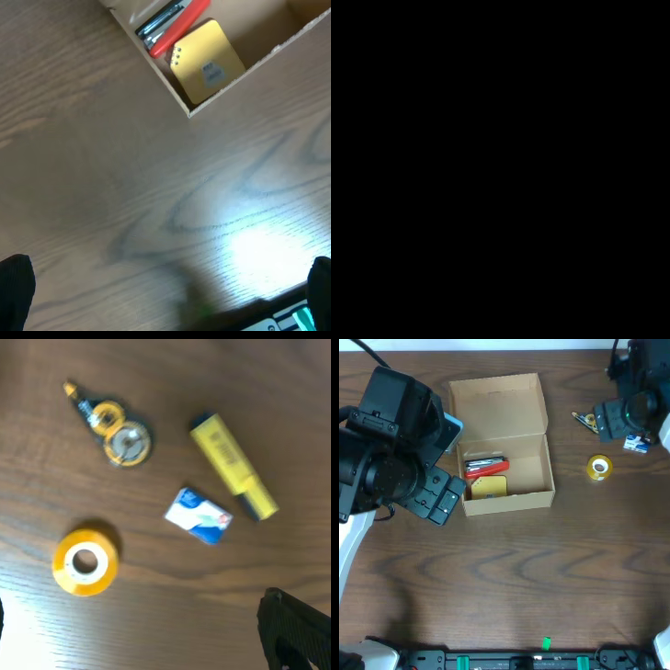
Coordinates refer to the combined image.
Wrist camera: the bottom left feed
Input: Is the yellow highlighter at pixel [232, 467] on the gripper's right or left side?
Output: right
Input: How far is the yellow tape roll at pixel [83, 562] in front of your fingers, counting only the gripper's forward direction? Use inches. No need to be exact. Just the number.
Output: 6
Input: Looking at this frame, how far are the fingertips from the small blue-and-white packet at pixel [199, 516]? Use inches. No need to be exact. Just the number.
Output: 7
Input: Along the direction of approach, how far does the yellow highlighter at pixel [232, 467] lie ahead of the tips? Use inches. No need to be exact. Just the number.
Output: 8
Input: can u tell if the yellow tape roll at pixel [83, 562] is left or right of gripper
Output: left
